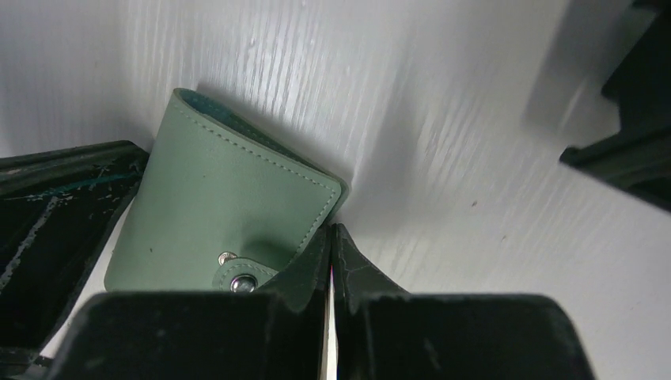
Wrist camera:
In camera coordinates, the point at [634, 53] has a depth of 11 centimetres.
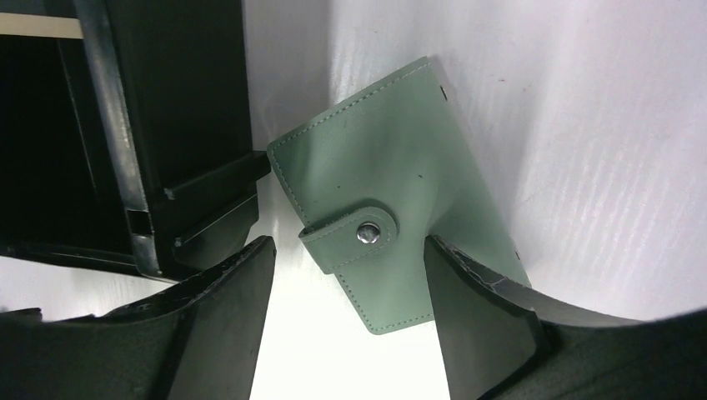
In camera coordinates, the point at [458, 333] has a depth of 10 centimetres.
